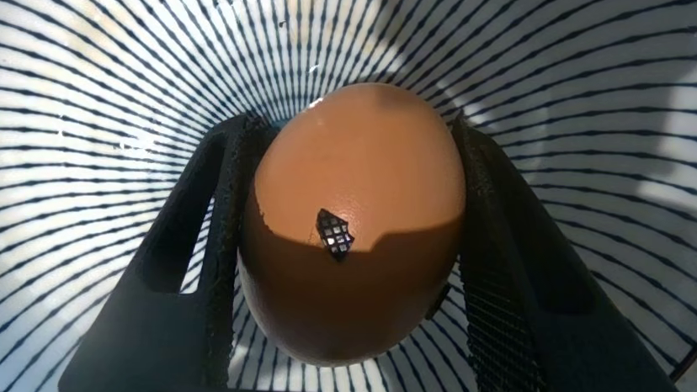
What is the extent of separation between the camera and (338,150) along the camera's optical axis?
8.8cm

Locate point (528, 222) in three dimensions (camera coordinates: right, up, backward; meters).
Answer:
(0.029, -0.004, -0.091)

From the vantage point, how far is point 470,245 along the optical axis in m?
0.099

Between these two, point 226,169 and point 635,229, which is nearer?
point 226,169

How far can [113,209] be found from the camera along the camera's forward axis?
5.04 inches

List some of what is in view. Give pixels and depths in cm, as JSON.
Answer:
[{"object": "striped ceramic bowl", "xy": [9, 73], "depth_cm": 11.0}, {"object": "smooth brown egg", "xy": [356, 215], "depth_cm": 8.7}]

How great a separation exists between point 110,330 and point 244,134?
0.052m

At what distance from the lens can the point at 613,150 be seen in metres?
0.120

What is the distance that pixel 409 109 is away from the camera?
0.096m

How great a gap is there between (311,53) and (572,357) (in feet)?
0.268

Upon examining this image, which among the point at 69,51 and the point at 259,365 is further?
the point at 259,365

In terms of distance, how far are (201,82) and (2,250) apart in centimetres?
6.4

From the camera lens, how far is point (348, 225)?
0.285 ft

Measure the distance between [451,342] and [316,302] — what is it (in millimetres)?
70

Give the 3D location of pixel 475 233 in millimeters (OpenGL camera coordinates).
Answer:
(22, -6, -97)

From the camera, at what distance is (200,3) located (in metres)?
0.112

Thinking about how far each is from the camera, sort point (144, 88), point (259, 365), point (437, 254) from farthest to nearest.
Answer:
point (259, 365), point (144, 88), point (437, 254)

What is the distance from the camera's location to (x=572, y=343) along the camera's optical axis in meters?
0.071
